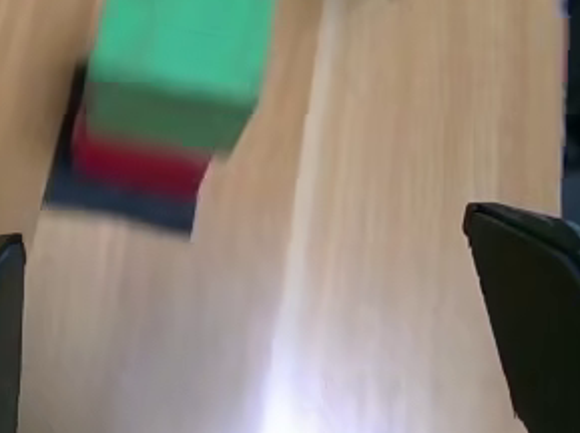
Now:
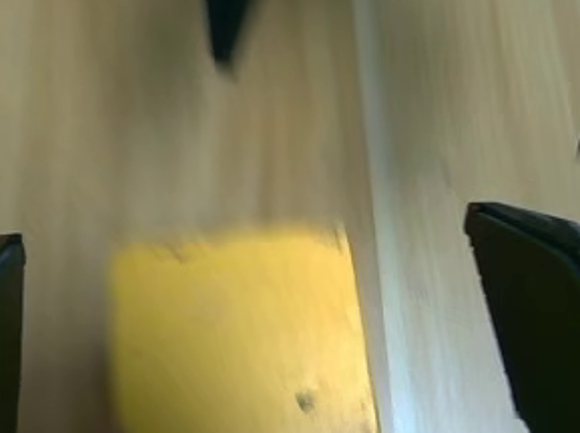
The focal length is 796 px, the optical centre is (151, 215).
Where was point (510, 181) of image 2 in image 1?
[444, 2]
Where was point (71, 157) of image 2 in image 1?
out of view
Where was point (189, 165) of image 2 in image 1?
out of view
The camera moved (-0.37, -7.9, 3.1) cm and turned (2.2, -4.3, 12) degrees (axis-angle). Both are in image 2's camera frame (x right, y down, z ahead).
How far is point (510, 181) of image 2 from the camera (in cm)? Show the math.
In image 1: (444, 2)
Lens distortion: small
Without the rotation = (444, 2) rotated by (-2.2, 4.3, -12) degrees = (461, -35)
Parallax in y = -35 − 181 = -216 px
Pixels from centre = -35 − 215 = -250 px
Depth = (focal length × move down − pixels from centre × move ahead) / parallax = (796 × (-7.9) − (-250) × 3.1) / (-216) = (-6288.4 − (-775)) / (-216) = -5513.4 / (-216) = 25.5 cm
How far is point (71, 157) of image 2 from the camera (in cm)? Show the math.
In image 1: out of view, so can't triangulate
Estimated depth ≈ 26.2 cm
